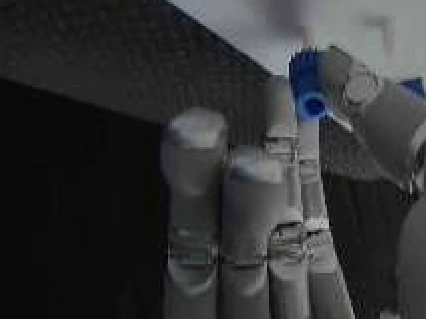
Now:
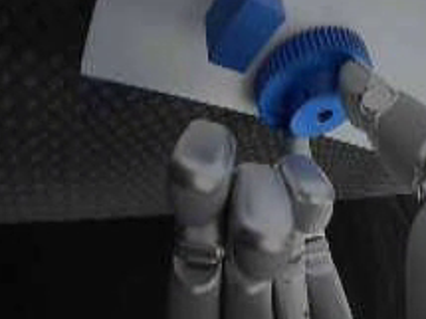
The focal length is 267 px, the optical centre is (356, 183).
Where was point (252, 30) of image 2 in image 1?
moved
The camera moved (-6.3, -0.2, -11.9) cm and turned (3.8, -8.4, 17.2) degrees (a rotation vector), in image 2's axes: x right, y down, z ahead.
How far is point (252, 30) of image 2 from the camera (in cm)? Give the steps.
In image 1: it moved, so can't triangulate
Depth by eye ≈ 6.1 cm
